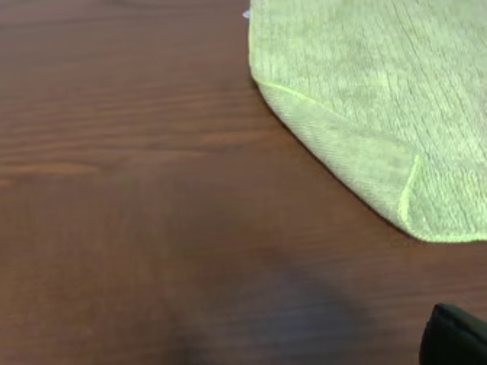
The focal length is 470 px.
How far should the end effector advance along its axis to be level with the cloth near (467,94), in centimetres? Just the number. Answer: 26.1
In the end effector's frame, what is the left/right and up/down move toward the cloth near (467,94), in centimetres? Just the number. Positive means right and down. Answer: 19.5, 3.5
